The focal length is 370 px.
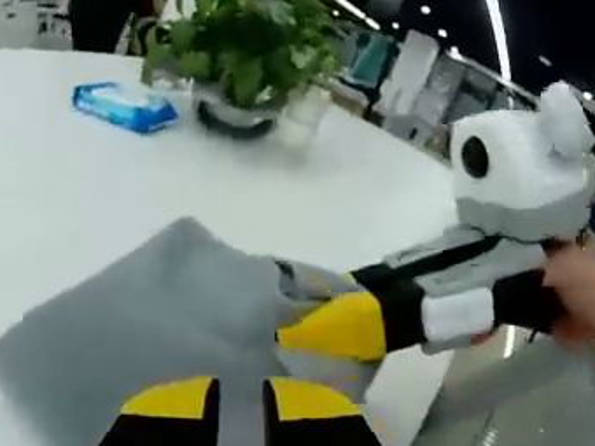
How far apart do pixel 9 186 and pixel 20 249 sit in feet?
0.33

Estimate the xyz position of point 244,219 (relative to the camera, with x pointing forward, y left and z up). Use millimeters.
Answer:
(429, 62, 4)

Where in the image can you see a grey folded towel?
(139, 322)

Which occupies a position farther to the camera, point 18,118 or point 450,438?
point 18,118

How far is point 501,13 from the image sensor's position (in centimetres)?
372.3

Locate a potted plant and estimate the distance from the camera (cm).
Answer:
(245, 53), 55.6 cm

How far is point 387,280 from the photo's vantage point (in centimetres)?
18.8

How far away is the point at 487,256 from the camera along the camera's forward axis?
6.50 inches

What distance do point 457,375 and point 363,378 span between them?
217 mm

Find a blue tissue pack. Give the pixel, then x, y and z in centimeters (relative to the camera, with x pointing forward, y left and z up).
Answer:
[125, 104], at (52.1, 26.7, 19.1)

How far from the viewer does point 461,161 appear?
192 millimetres

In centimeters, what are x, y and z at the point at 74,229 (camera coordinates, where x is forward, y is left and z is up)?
(28.4, 19.5, -0.6)

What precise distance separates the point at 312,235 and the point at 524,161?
13.04 inches

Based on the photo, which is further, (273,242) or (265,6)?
(265,6)

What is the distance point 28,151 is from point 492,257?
465 millimetres

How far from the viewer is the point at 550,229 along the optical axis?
5.94 inches

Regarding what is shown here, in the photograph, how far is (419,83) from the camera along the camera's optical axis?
5240mm

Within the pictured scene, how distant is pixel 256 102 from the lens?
612 mm

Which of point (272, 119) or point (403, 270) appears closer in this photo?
point (403, 270)

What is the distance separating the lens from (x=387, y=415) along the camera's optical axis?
260 millimetres
